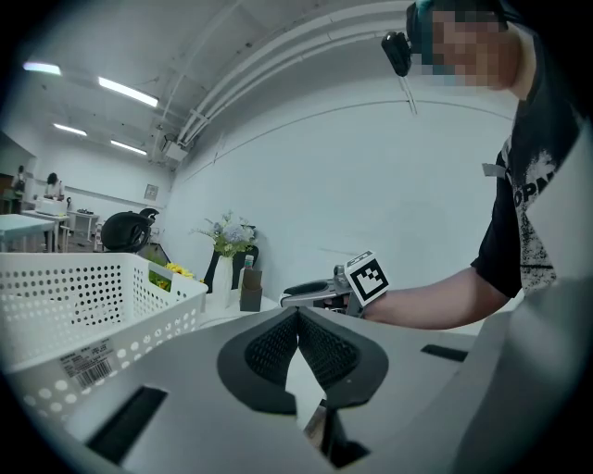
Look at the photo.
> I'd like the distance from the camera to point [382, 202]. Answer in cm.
Looks like 67 cm.
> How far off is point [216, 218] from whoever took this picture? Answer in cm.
That's 156 cm.
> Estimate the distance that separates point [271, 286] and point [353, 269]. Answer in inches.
Straight line: 35 in.
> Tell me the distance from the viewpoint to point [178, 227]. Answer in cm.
262 cm from the camera.
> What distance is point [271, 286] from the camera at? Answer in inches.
Somewhere near 39 in.
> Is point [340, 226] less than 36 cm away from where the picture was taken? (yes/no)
No
